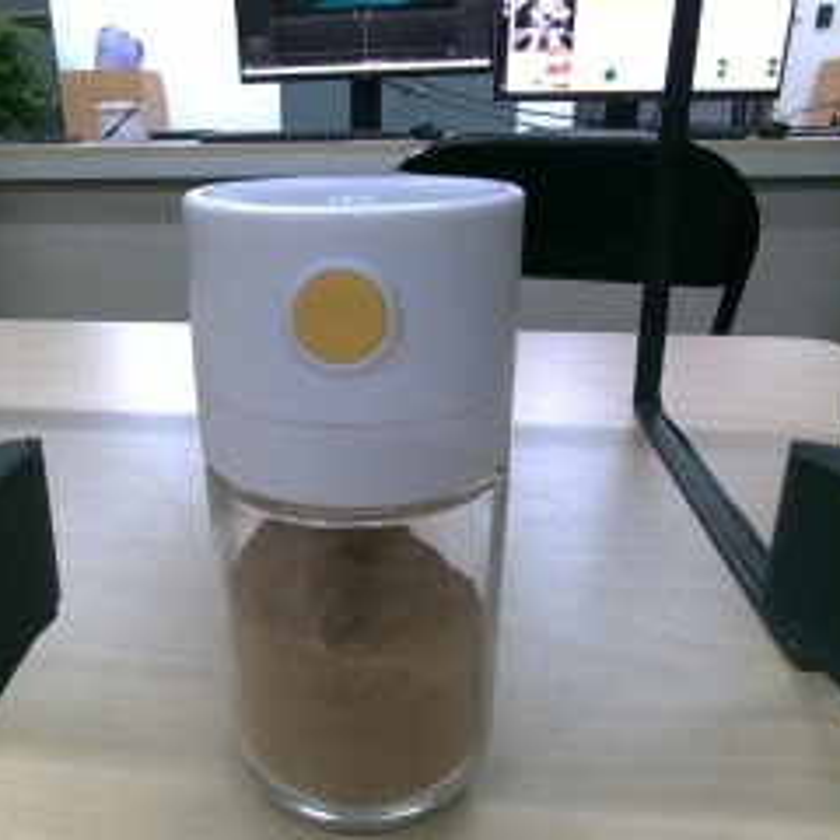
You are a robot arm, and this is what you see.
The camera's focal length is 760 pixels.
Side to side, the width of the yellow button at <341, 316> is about 1.4 centimeters.
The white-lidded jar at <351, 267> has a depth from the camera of 11.0 centimeters.
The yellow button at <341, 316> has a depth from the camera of 11.2 centimeters.
